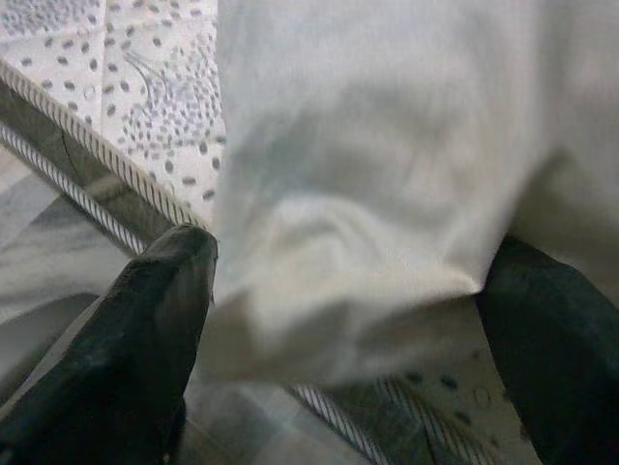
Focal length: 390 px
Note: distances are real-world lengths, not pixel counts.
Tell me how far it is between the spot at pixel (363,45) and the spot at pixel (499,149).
1.6in
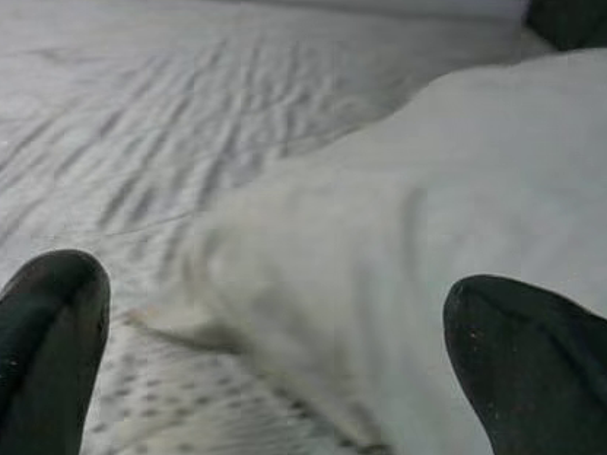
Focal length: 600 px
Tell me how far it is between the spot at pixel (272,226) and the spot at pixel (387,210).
2.8in
